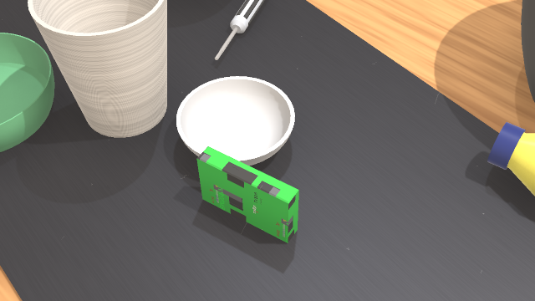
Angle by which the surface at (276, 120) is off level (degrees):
46
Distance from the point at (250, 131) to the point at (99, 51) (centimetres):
12.8
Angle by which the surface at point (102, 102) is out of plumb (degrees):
7
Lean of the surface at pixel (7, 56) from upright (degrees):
18
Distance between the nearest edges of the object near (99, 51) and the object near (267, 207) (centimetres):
7.0
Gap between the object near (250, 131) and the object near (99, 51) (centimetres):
1.7
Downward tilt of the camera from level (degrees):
48
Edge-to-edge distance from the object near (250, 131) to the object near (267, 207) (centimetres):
0.5
